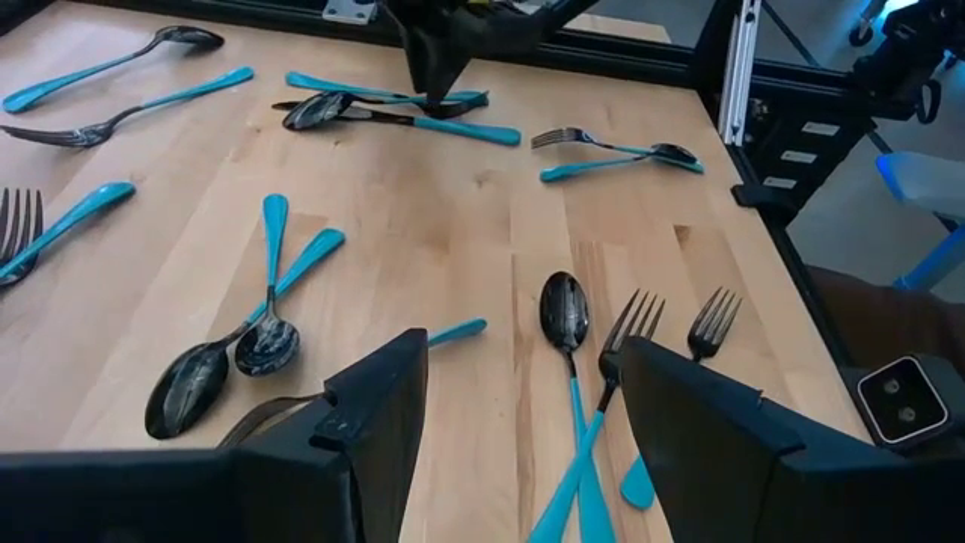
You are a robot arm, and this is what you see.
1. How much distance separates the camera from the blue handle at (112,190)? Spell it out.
Thirty-four centimetres.
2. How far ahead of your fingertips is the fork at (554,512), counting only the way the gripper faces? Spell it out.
Ten centimetres.
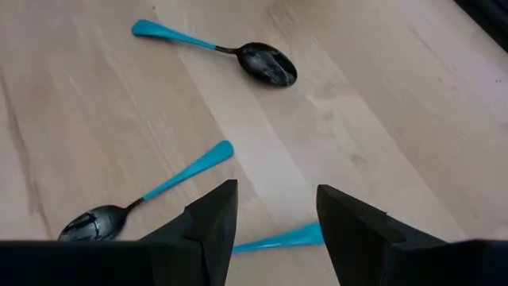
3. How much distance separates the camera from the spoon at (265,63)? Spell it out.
Twenty-six centimetres.
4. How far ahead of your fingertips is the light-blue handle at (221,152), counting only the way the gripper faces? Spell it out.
Fourteen centimetres.
